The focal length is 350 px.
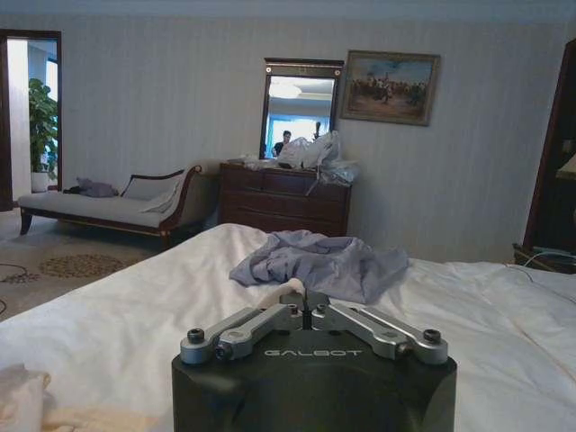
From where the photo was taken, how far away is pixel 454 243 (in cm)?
328.7

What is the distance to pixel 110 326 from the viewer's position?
655 mm

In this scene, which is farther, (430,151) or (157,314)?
(430,151)

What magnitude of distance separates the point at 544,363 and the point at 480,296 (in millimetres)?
427

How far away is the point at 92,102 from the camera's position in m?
3.868

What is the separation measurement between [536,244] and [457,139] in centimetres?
112.1

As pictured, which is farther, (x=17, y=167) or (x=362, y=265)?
(x=17, y=167)

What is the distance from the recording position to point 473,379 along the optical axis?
602mm

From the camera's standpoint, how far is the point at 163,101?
3.692 metres

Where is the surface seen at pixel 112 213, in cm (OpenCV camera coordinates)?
(-151.7, -4.6, 313.9)

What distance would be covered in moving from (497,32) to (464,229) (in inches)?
67.42

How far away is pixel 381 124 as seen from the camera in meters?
3.283

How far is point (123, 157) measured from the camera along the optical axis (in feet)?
12.698

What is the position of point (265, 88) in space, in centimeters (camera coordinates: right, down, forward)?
(-16.5, -125.9, 340.3)

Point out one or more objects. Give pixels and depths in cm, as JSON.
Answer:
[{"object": "small grey crumpled garment", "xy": [319, 263], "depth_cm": 99.9}]

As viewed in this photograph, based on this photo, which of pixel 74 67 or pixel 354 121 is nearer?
pixel 354 121

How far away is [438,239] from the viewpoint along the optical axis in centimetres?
331.4

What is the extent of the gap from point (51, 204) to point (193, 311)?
3233 millimetres
